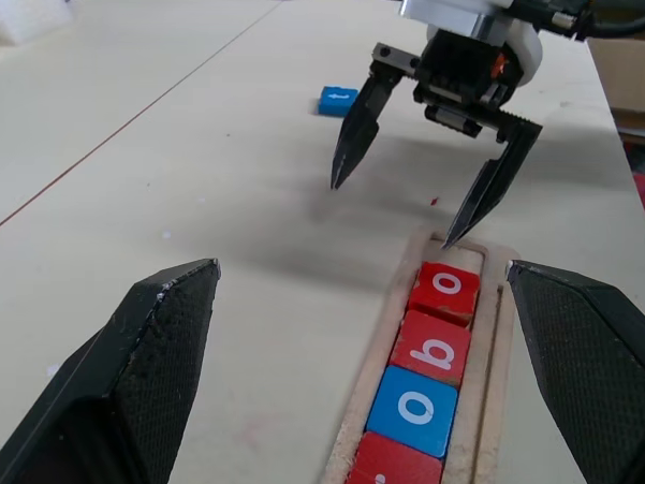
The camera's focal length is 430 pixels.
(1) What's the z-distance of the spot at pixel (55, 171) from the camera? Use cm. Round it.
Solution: Along the camera's viewing axis, the spot at pixel (55, 171) is 28 centimeters out.
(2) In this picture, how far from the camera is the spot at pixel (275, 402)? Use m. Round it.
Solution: The spot at pixel (275, 402) appears at a camera distance of 0.17 meters.
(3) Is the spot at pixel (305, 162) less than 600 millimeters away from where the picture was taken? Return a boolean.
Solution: true
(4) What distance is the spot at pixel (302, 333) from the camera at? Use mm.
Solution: The camera is separated from the spot at pixel (302, 333) by 193 millimeters.
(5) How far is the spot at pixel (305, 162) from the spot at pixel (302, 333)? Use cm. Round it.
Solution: As the crow flies, the spot at pixel (305, 162) to the spot at pixel (302, 333) is 14 centimeters.
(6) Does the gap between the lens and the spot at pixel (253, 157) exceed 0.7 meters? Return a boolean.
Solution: false
